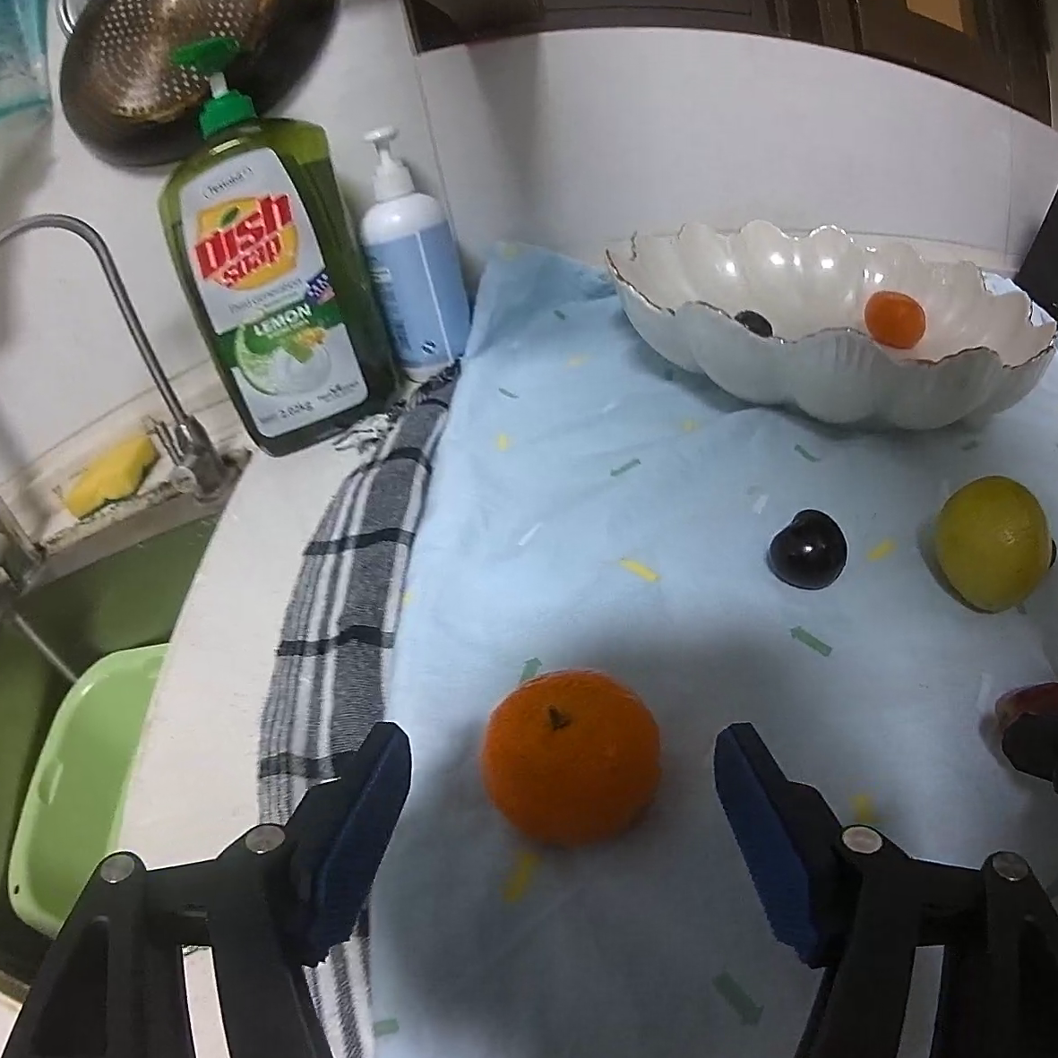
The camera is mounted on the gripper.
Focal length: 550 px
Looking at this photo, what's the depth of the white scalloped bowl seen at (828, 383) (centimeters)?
20.2
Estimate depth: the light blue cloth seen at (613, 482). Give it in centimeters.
23.5
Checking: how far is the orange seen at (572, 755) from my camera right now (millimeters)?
121
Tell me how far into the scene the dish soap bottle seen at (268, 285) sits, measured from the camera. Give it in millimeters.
246
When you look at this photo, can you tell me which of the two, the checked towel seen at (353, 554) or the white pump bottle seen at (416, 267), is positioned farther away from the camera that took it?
white pump bottle
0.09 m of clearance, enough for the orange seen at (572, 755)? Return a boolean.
True
